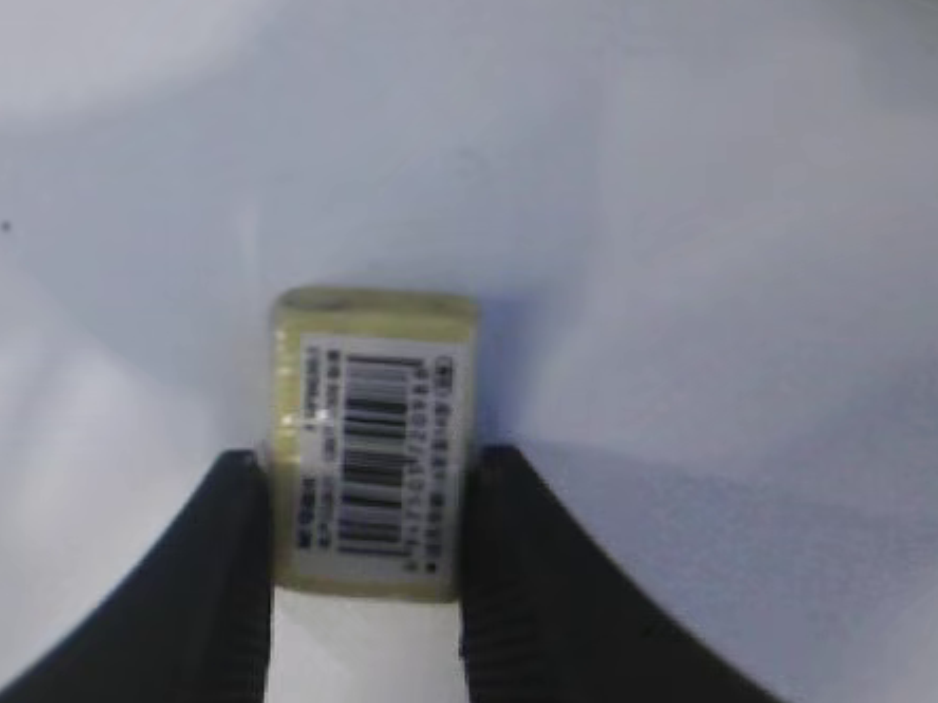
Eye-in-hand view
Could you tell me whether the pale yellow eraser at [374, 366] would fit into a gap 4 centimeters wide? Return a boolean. true
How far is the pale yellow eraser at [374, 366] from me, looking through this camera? Roughly 10.8 centimeters.
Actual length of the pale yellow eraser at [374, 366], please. around 3.3 centimeters
